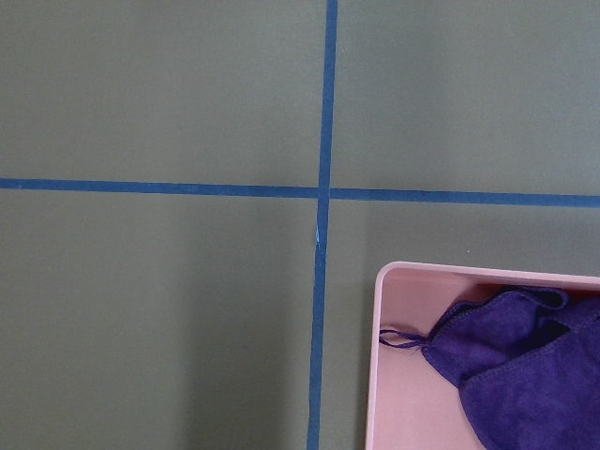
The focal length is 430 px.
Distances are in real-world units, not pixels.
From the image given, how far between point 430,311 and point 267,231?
0.16 m

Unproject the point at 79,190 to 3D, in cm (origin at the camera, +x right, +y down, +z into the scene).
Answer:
(-21.1, -3.1, 41.1)

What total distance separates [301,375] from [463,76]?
305 mm

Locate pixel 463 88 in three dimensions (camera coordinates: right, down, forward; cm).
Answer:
(14.7, -12.3, 39.3)

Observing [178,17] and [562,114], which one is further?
[178,17]

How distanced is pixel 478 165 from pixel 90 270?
36.6cm

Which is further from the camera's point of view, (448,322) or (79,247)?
(79,247)

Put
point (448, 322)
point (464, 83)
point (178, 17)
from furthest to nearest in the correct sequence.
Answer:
point (178, 17) > point (464, 83) > point (448, 322)

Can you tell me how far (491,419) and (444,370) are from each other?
0.05 m

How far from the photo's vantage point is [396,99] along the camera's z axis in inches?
15.62

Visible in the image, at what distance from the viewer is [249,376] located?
1.253 ft

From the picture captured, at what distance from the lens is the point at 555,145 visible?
38.2cm

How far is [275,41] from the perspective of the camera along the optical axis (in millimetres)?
411

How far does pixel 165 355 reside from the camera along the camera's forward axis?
38.9 cm

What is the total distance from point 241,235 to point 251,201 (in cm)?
3.3

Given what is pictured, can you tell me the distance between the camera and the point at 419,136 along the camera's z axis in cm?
39.2

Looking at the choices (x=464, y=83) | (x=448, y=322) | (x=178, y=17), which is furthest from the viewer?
(x=178, y=17)

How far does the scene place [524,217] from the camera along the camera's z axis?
378 millimetres

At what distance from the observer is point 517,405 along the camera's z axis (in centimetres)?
34.3

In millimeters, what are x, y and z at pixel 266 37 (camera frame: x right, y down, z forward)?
(-33, -177, 412)

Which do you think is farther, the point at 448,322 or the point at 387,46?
the point at 387,46

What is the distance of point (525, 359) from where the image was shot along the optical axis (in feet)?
1.10

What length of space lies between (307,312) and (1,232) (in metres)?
0.30
